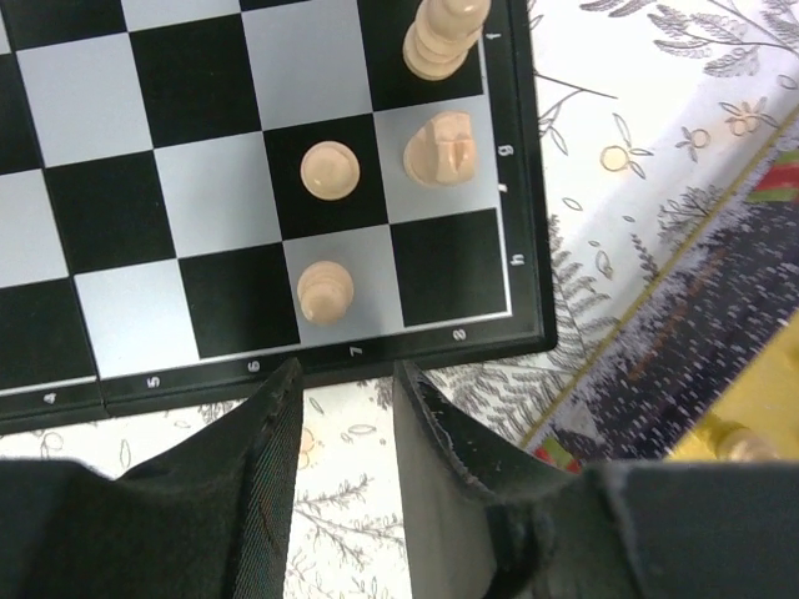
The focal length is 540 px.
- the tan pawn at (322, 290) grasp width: 0.016 m
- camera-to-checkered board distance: 0.151 m
